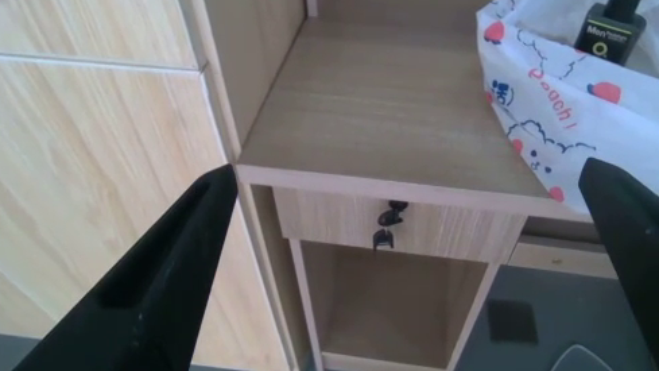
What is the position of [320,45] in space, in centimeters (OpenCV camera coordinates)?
(-1.1, -18.6, 60.1)

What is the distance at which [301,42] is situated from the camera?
60.7cm

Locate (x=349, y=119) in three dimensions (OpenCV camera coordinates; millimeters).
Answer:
(24, -73, 503)

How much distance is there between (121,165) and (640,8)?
0.61 metres

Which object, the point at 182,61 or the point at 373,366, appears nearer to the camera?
the point at 182,61

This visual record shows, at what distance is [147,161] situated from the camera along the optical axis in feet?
1.59

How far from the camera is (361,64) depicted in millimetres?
570

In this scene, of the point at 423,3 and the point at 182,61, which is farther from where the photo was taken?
the point at 423,3

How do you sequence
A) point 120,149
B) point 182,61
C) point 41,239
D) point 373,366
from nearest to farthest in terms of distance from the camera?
point 182,61, point 120,149, point 41,239, point 373,366

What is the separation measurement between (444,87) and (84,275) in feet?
1.96

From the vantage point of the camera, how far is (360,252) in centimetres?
100.0

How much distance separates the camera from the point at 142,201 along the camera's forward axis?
1.766 ft

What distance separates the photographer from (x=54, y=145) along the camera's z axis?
491 mm

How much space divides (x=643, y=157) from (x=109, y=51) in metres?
0.46

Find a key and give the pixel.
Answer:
(387,220)

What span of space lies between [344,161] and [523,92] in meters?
0.19

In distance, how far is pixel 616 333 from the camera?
95.8cm

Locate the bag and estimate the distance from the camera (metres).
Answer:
(608, 93), 0.376 metres

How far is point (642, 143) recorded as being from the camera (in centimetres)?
35.9
